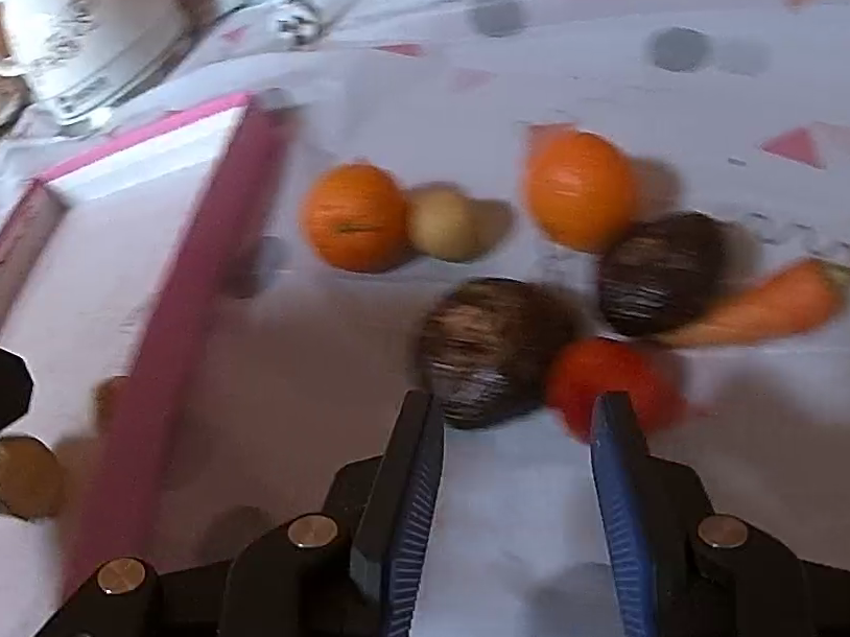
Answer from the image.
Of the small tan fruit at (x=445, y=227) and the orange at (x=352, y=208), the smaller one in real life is the small tan fruit.
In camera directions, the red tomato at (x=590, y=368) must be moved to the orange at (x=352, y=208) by 8cm to the left, 4cm up and 5cm forward.
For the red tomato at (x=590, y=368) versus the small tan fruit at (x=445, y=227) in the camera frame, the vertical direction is down.
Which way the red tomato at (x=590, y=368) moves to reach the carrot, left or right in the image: right.
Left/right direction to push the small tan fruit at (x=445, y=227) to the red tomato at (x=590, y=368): right.
